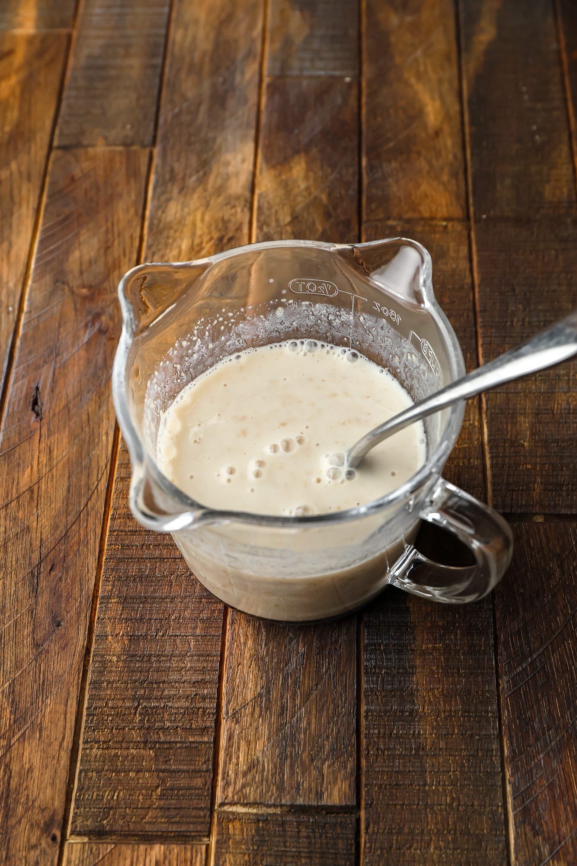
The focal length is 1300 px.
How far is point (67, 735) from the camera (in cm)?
46.5
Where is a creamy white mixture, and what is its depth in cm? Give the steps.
Position in the image: (287, 430)
Edges: (157, 441), (422, 425)
Size in the image = sqrt((422 - 157)^2 + (441 - 425)^2) = 265 px
Real size: about 9.8 cm
Distance = focal length * real size / size in the image = 1300 * 9.8 / 265 = 48.1 cm
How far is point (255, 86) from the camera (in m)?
0.636
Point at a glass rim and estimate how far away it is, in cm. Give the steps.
Position in the image: (281, 519)
Edges: (117, 413), (463, 374)
Size in the image = sqrt((463 - 117)^2 + (413 - 374)^2) = 348 px
Real size: about 11.2 cm
Distance = focal length * real size / size in the image = 1300 * 11.2 / 348 = 41.8 cm
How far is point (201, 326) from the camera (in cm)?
50.2
